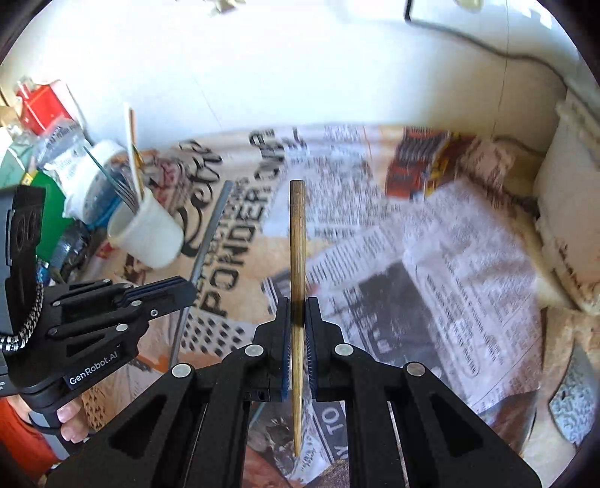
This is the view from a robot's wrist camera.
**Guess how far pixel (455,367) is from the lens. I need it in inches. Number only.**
6.2

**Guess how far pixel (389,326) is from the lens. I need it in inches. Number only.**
7.7

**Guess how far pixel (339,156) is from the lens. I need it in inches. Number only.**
12.9

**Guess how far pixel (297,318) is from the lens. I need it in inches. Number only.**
4.6

